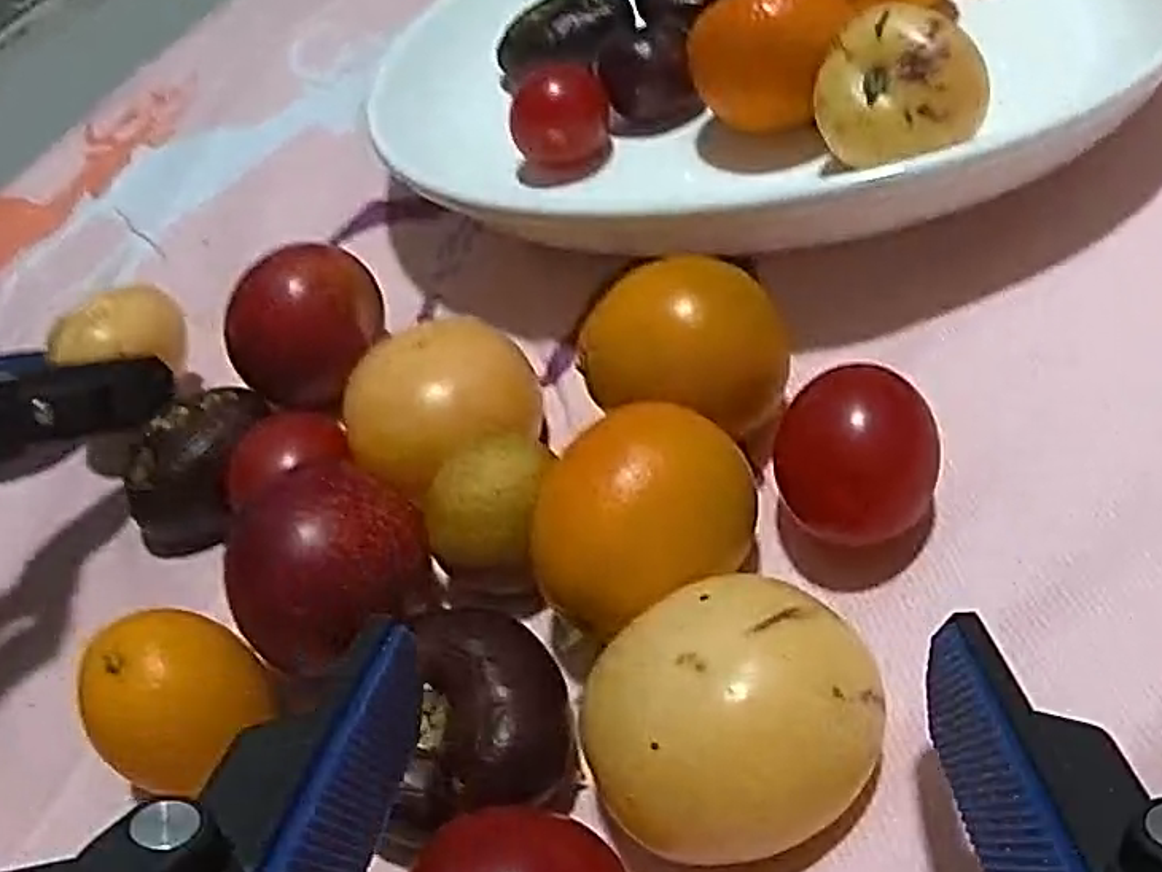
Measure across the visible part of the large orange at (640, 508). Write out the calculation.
Real size ~ 3.8 cm
Opposite edges: (532, 565), (743, 454)
Size in the image = sqrt((743 - 532)**2 + (565 - 454)**2) = 238 px
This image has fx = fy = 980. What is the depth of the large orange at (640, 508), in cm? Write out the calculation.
Depth = focal length * real size / size in the image = 980 * 3.8 / 238 = 15.6 cm
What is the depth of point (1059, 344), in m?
0.19
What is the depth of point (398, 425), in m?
0.19
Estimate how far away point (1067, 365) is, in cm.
18.4
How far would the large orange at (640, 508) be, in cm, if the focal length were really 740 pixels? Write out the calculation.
Depth = focal length * real size / size in the image = 740 * 3.8 / 238 = 11.8 cm
